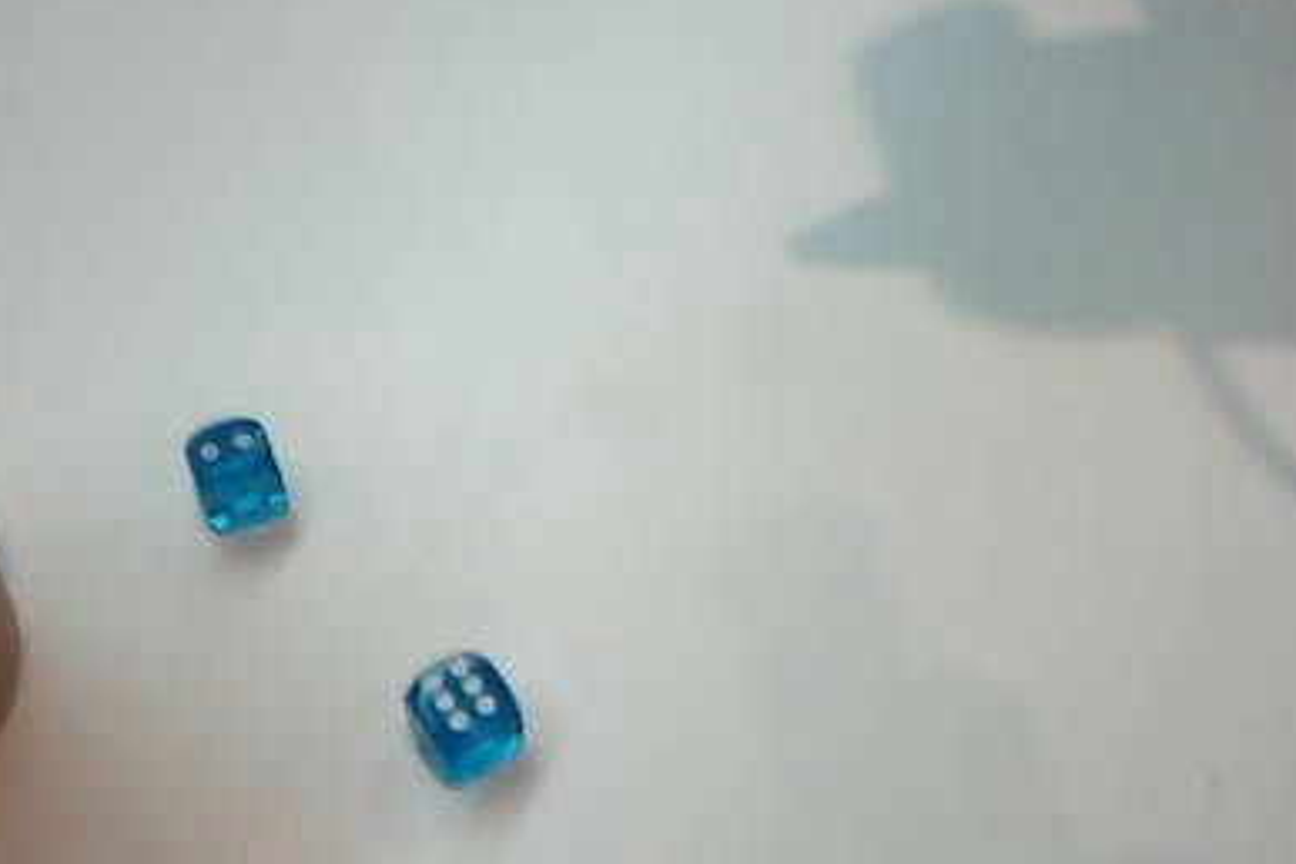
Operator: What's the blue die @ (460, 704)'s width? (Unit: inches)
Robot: The blue die @ (460, 704): about 0.5 inches.
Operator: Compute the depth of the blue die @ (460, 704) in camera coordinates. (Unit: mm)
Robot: 186 millimetres, roughly.
